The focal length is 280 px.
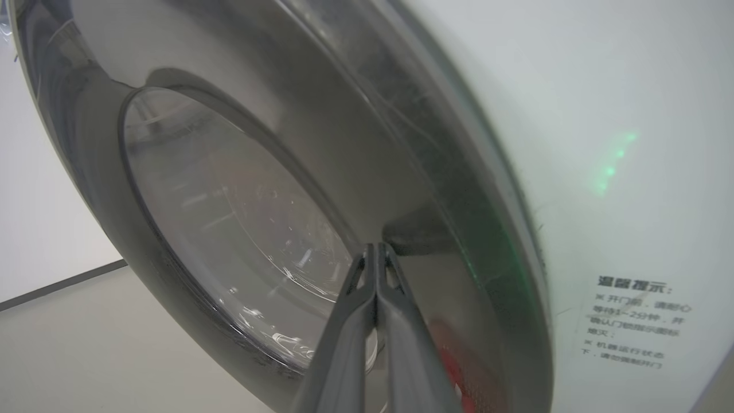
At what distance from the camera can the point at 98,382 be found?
2.413ft

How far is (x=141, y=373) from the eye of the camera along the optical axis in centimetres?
73.5

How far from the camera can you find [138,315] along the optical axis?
90.3cm

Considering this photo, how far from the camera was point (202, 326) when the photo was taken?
1.053 feet

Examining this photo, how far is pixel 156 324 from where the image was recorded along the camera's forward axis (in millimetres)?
864

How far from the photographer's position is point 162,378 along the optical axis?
0.702 meters

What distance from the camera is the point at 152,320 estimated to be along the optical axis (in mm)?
883

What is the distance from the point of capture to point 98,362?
2.515 ft

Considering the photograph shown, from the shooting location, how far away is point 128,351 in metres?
0.791
